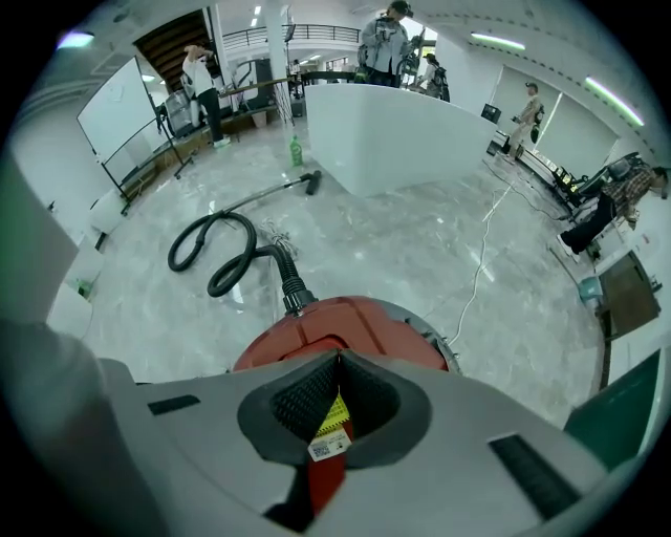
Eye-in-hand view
point [387, 183] depth estimate (inches): 34
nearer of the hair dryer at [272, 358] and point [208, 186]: can't see any hair dryer
sensor-to-white counter at [387, 131] distance (inches): 23
